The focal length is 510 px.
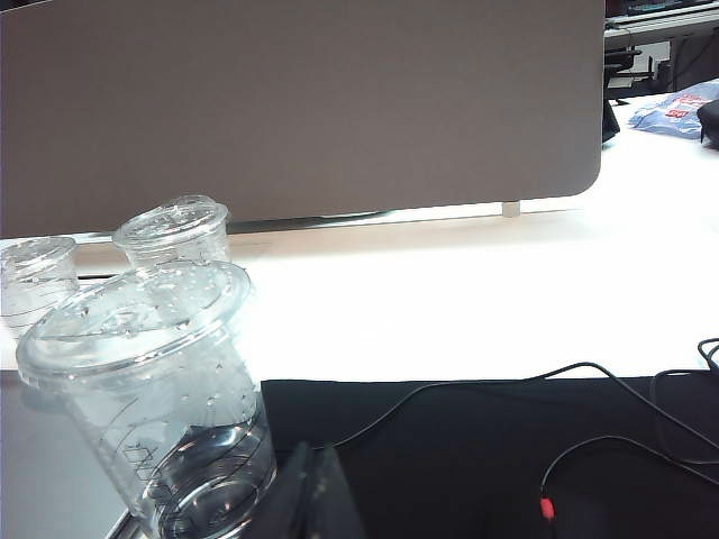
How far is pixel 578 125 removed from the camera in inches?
22.29

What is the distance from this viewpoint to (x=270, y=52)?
596 mm

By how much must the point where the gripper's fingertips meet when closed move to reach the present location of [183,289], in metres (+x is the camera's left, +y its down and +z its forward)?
(0.073, -0.028, 0.133)

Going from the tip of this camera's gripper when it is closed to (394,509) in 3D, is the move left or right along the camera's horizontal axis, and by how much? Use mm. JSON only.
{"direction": "right", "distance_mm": 24}

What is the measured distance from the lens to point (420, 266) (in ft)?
1.817

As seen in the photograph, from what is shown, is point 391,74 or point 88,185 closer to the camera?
point 391,74

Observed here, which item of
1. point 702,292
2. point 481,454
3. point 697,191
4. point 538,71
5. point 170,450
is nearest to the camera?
point 170,450

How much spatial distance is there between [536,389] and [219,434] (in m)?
0.214

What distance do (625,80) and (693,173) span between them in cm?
313.6

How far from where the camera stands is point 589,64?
1.756 ft

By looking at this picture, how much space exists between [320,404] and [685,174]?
23.26 inches

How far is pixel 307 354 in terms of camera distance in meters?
0.436

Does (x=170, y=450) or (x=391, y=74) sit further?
(x=391, y=74)

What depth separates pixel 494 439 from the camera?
30.9cm

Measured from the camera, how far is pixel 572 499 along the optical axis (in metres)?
0.263

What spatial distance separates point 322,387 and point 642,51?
3.741 m

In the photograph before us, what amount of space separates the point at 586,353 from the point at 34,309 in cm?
46.1

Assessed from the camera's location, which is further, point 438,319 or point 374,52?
point 374,52

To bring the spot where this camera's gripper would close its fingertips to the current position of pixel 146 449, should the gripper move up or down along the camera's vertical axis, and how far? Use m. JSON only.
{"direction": "down", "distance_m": 0.038}

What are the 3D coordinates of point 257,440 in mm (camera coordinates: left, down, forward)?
(52, 83, 246)

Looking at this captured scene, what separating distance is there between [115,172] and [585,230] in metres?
0.622

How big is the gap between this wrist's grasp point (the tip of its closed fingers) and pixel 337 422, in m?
0.259

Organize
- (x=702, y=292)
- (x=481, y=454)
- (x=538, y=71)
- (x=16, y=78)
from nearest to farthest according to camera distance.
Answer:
1. (x=481, y=454)
2. (x=702, y=292)
3. (x=538, y=71)
4. (x=16, y=78)

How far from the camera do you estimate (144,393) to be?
196 millimetres

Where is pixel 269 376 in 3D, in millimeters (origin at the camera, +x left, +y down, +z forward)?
(79, 89, 415)

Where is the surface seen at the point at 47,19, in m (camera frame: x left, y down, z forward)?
(0.393, -0.307, 0.630)

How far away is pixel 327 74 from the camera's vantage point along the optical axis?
59.5cm
